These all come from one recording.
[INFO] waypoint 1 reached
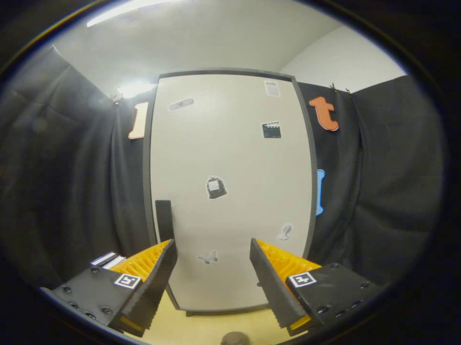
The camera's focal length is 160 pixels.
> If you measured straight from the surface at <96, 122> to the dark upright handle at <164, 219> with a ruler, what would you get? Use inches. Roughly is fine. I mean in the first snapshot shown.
Straight line: 40 inches.
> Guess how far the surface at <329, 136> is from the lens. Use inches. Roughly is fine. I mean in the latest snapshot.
29 inches, roughly.
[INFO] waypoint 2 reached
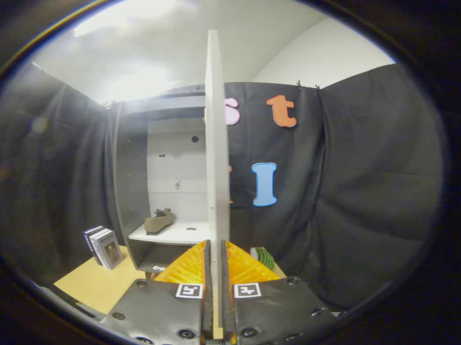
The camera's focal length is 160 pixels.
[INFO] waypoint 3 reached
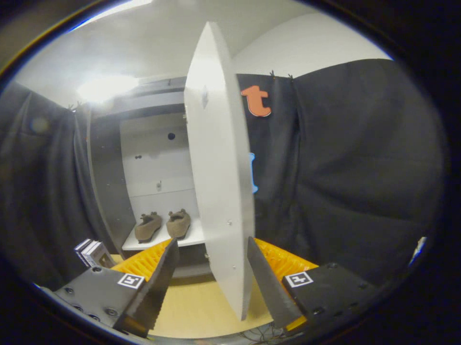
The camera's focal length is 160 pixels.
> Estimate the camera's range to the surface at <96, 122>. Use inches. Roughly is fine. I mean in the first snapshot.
I'd estimate 28 inches.
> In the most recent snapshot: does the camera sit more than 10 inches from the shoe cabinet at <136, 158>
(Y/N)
Y
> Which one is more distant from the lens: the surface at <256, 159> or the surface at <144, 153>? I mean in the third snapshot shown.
I'd go with the surface at <256, 159>.
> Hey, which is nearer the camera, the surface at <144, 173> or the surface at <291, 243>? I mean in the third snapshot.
The surface at <144, 173>.
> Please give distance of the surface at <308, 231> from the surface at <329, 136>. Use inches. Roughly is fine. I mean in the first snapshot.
Around 27 inches.
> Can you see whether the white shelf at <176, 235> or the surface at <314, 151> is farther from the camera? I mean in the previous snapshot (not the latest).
The surface at <314, 151> sits farther back.
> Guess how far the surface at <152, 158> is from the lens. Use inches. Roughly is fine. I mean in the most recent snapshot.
That's 27 inches.
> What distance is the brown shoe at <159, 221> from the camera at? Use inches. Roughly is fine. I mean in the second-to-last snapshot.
I'd estimate 22 inches.
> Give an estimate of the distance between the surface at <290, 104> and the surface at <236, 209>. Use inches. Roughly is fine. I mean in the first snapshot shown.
Approximately 12 inches.
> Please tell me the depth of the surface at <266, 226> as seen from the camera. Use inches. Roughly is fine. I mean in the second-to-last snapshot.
Roughly 35 inches from the viewpoint.
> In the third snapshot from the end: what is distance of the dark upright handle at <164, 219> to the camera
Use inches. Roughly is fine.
11 inches.
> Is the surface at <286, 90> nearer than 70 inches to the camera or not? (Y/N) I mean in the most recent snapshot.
Y
